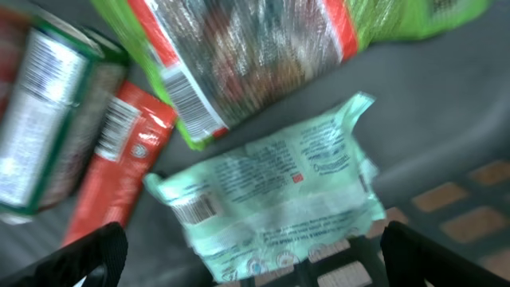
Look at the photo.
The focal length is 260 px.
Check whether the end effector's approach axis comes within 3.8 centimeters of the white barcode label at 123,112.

No.

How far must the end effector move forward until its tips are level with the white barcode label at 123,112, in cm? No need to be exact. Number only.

6

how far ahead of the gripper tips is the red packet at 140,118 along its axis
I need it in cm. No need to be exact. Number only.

6

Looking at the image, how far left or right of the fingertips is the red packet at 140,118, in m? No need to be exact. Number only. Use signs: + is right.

-0.06

